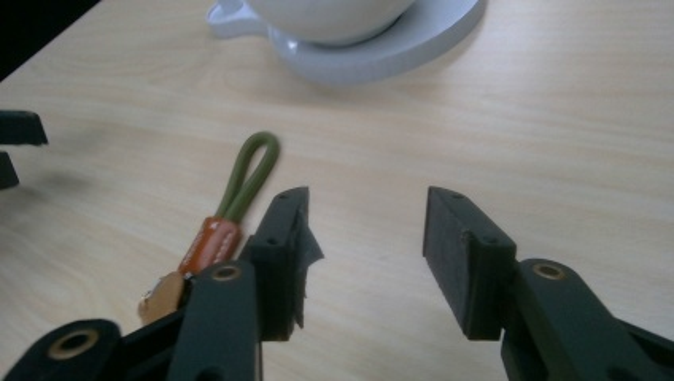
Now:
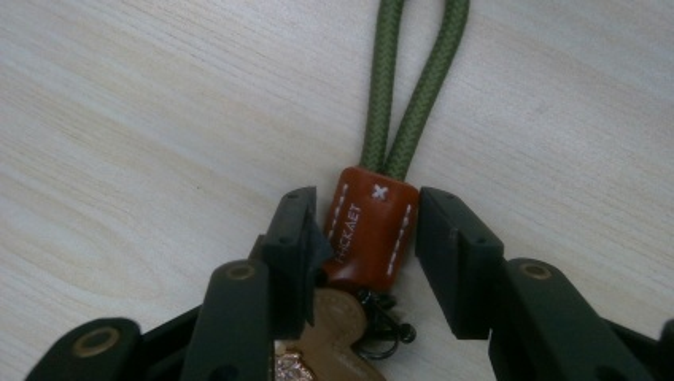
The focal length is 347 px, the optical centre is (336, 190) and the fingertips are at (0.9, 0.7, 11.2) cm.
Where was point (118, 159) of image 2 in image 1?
[99, 241]
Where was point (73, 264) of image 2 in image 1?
[56, 307]
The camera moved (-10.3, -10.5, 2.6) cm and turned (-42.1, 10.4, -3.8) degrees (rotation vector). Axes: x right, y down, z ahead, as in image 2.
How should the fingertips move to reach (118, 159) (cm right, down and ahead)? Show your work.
In image 1: (99, 241)
Lens distortion: small
Corrected for the turn = (99, 241) rotated by (42.1, -10.4, 3.8) degrees = (-78, -90)
Parallax in y = -90 - 159 = -249 px
Pixels from centre = -90 - 190 = -280 px
Depth = (focal length · move down - pixels from centre · move ahead) / parallax = (347 · (-10.5) - (-280) · 2.6) / (-249) = (-3643.5 - (-728)) / (-249) = -2915.5 / (-249) = 11.7 cm
Right of the camera = (x - centre x) · depth / focal length = (118 - 336) · 11.7 / 347 = -7.4 cm
Down from the camera = (y - centre y) · depth / focal length = (159 - 190) · 11.7 / 347 = -1.0 cm
Offset = (right, down, depth) - fingertips = (-7.4, -1.0, 11.7) - (0.9, 0.7, 11.2) = (-8.3, -1.7, 0.5) cm
If I closed now, would that point be between the fingertips? no
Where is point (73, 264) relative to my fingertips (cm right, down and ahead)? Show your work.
In image 1: (56, 307)
Lens distortion: small
Corrected for the turn = (56, 307) rotated by (42.1, -10.4, 3.8) degrees = (-88, 8)
Parallax in y = 8 - 264 = -256 px
Pixels from centre = 8 - 190 = -182 px
Depth = (focal length · move down - pixels from centre · move ahead) / parallax = (347 · (-10.5) - (-182) · 2.6) / (-256) = (-3643.5 - (-473.2)) / (-256) = -3170.3 / (-256) = 12.4 cm
Right of the camera = (x - centre x) · depth / focal length = (73 - 336) · 12.4 / 347 = -9.4 cm
Down from the camera = (y - centre y) · depth / focal length = (264 - 190) · 12.4 / 347 = 2.6 cm
Offset = (right, down, depth) - fingertips = (-9.4, 2.6, 12.4) - (0.9, 0.7, 11.2) = (-10.3, 1.9, 1.2) cm
If I closed now, would that point be between the fingertips? no
